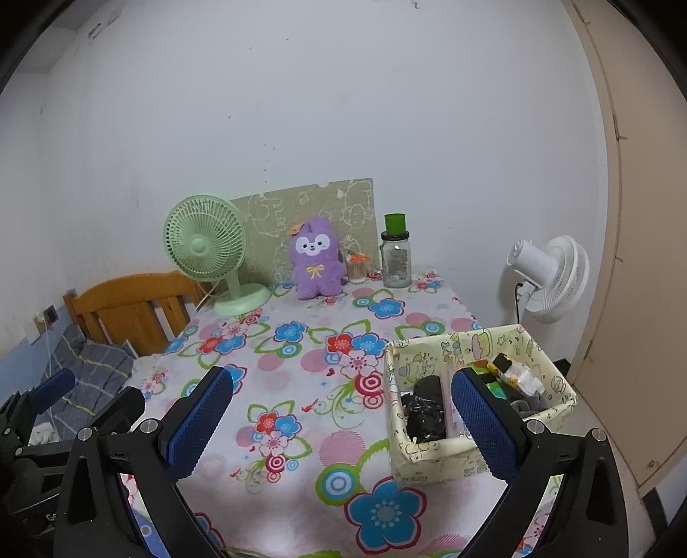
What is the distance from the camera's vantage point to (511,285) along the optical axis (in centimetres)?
83.1

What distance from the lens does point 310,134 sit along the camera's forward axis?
2.085 feet

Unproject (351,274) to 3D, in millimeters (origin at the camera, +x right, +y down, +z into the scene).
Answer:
(28, -53, 730)

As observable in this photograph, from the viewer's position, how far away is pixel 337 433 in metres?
0.312

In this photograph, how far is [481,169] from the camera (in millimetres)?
670

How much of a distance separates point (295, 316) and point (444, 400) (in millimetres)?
421

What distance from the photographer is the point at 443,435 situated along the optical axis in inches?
9.50

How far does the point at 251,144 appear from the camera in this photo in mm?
638

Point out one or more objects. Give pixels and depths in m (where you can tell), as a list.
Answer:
- green desk fan (211, 249): 0.538 m
- white fan (549, 275): 0.602 m
- pale yellow fabric box (472, 451)
- small cup (357, 267): 0.716 m
- green lid (395, 224): 0.615 m
- flowered table (301, 365): 0.448 m

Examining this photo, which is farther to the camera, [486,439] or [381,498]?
[381,498]

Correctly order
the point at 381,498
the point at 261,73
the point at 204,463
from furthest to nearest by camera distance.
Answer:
the point at 261,73, the point at 204,463, the point at 381,498

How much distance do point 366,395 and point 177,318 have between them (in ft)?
2.590

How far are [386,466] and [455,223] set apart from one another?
2.322 ft

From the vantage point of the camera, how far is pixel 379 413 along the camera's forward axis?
0.332 meters

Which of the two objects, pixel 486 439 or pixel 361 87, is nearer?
pixel 486 439

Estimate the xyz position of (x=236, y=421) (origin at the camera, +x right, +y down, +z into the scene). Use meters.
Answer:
(-0.156, 0.190, 0.340)

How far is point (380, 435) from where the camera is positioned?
0.984ft

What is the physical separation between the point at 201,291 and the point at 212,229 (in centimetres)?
34.3
